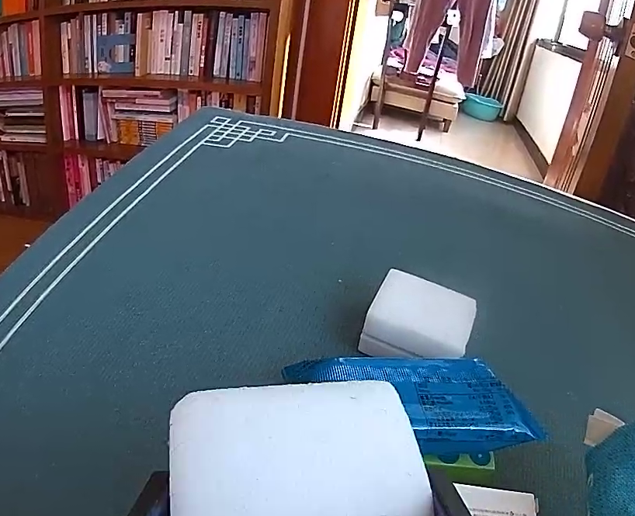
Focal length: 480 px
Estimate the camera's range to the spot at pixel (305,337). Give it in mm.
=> 251 mm
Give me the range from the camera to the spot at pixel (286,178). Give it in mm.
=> 397 mm
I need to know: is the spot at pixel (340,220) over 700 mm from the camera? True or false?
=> False
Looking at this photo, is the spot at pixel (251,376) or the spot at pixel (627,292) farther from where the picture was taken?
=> The spot at pixel (627,292)
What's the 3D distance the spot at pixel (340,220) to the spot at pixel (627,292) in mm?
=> 247 mm
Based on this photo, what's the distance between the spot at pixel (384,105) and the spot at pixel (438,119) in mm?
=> 406 mm
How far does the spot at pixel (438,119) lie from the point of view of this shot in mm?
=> 3406 mm
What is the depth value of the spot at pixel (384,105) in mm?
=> 3439 mm
